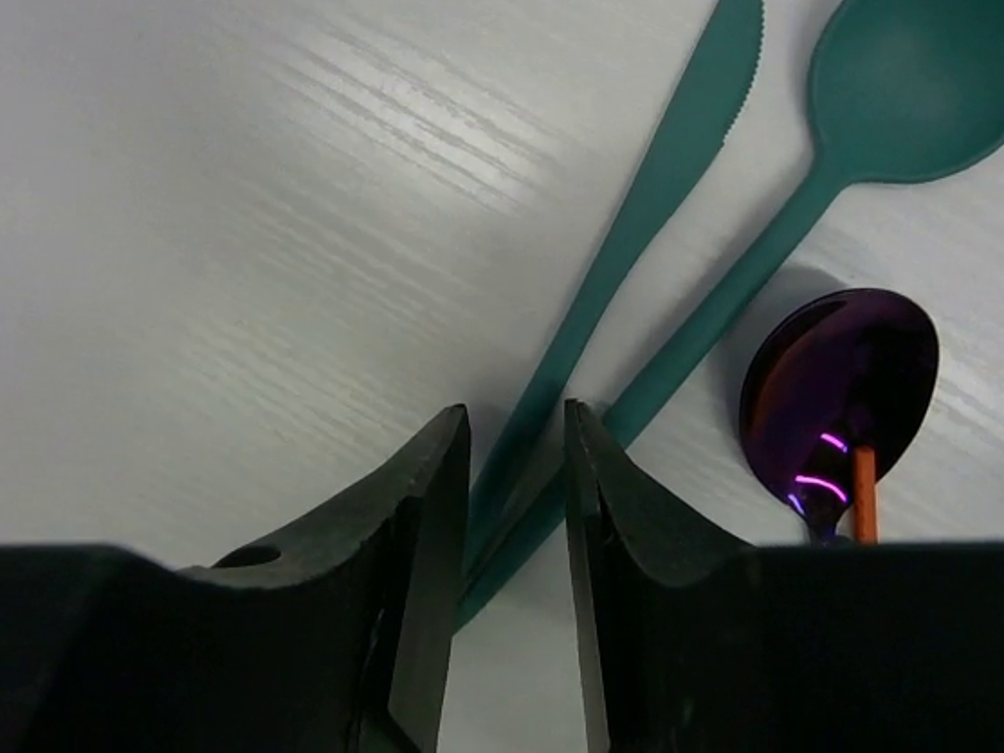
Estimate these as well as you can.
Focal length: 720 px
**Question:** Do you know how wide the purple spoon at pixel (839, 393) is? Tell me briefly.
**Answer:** Maybe 4.6cm.

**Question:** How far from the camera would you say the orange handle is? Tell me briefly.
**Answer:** I'd say 14.5cm.

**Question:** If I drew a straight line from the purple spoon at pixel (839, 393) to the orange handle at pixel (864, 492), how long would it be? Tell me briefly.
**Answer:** Roughly 2.7cm.

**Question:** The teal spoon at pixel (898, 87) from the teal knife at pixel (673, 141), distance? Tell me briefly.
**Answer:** My estimate is 4.2cm.

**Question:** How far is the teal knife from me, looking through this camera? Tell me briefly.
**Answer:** Roughly 14.2cm from the viewpoint.

